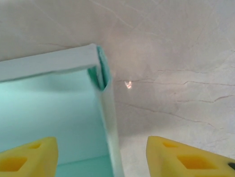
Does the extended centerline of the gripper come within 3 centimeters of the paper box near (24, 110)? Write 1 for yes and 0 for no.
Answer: 0
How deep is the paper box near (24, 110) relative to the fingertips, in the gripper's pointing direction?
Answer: 29 millimeters
